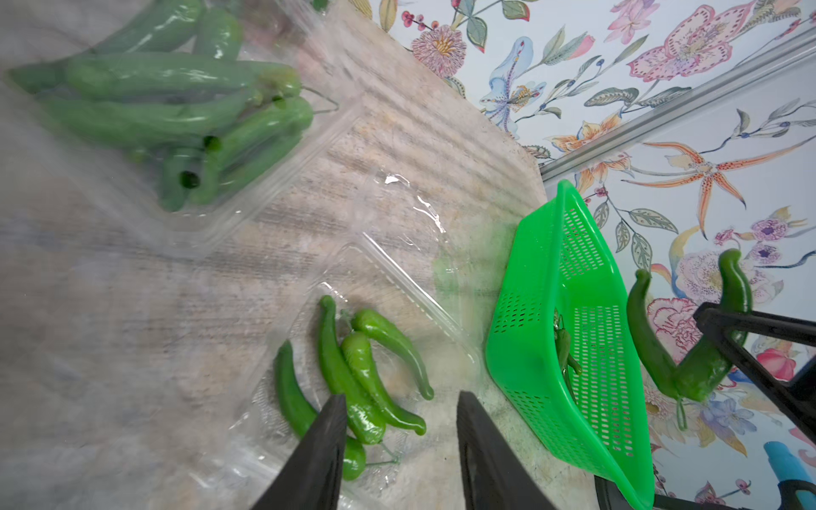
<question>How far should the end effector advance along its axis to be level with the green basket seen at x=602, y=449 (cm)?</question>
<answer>The green basket seen at x=602, y=449 is 9.4 centimeters ahead.</answer>
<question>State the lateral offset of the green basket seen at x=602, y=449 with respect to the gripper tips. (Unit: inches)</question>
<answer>Something like 7.2 inches to the right.</answer>
